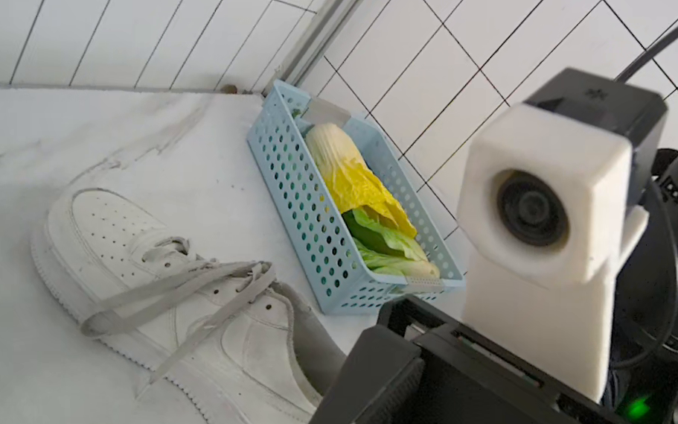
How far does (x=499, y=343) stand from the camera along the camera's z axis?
0.507 feet

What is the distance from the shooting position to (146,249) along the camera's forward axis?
1.221 feet

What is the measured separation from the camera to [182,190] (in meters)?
0.537

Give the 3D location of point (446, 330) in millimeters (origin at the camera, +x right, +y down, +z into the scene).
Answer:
(36, 36, 156)

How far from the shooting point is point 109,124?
537 millimetres

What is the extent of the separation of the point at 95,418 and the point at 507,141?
33.6 centimetres

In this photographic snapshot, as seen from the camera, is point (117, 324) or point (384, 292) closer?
point (117, 324)

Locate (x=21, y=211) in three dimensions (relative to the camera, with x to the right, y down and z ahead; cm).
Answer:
(-23.0, 0.2, 41.7)

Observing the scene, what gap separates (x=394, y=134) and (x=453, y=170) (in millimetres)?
102

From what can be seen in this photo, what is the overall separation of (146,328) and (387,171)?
0.453m

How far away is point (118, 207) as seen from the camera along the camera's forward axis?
39.7 cm

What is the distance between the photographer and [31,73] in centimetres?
52.0

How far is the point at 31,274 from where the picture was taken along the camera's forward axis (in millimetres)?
390

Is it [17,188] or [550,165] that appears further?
[17,188]

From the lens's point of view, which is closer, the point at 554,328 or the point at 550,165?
the point at 550,165

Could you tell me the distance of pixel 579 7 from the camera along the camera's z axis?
0.594 meters

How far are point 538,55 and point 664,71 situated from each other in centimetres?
15.1
